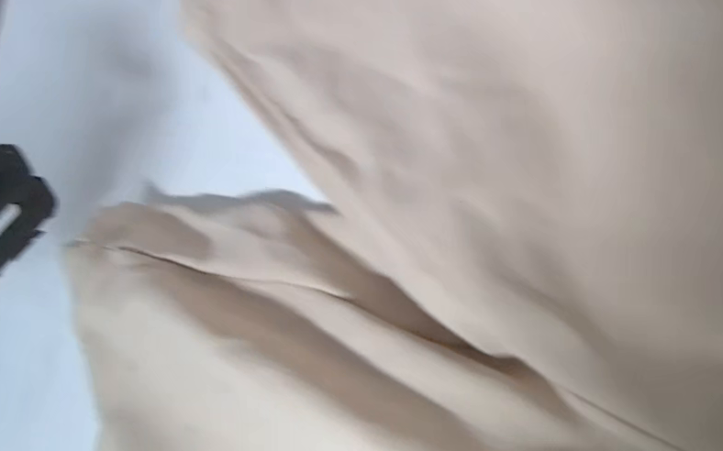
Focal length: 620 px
Distance of the surface at (543, 93) from the lens? Use mm. No need to be exact. Answer in a sentence. Along the camera's viewing axis, the surface at (543, 93) is 161 mm out.
How far apart, point to point, are the surface at (122, 24) and the surface at (149, 262)? Use mm. No need to be exact. Answer in a sentence. The surface at (122, 24) and the surface at (149, 262) sit about 175 mm from each other.
Would you say the surface at (122, 24) lies more than 300 mm from where the camera is? Return a boolean. true
The surface at (543, 93) and the surface at (233, 224): distance? Use mm. No need to be exact. Answer in a sentence. The actual distance between the surface at (543, 93) and the surface at (233, 224) is close to 127 mm.
Report the depth value at the surface at (525, 49). Use mm. No need to be exact. Answer in a sentence. From the lens, the surface at (525, 49) is about 167 mm away.
